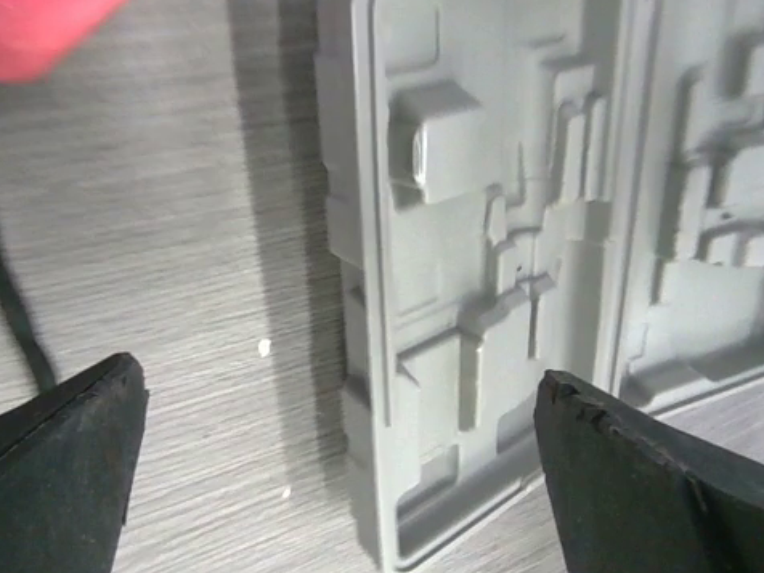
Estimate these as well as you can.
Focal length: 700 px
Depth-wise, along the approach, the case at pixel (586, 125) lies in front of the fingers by 4.7 inches.
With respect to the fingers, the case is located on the right.
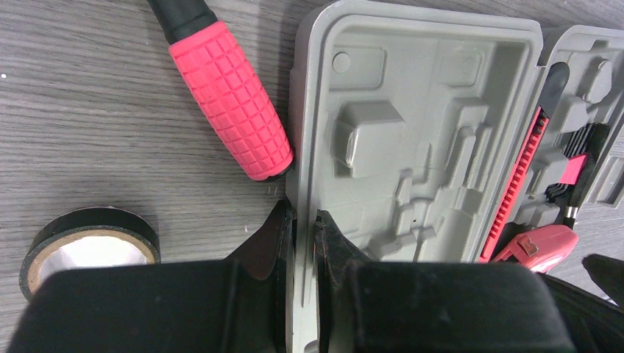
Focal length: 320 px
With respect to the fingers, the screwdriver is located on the left.
